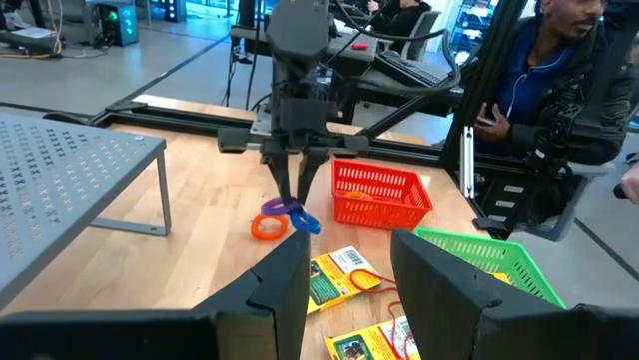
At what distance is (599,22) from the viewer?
669 mm

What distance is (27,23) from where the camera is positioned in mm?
3542

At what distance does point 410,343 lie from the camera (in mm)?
327

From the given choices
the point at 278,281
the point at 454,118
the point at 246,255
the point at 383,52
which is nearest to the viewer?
the point at 278,281

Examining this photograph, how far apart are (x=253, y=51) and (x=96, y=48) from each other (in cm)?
384.9

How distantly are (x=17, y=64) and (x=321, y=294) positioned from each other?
13.386 ft

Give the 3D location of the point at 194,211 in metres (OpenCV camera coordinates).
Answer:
(-0.185, 0.041, 0.467)

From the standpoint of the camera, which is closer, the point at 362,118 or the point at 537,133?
the point at 537,133

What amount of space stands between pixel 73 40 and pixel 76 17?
0.842 ft

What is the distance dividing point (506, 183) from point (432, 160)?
18.6 centimetres

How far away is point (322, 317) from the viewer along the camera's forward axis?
35.4 centimetres

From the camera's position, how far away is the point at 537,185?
745 mm

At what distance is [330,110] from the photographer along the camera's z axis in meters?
0.35

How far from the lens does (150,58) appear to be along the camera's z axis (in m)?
3.82

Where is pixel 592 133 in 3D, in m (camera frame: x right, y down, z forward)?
(0.568, -0.105, 0.672)

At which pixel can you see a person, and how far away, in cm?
[559,90], 74.5 cm

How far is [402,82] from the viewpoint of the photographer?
105.5 centimetres

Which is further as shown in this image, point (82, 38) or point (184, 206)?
point (82, 38)
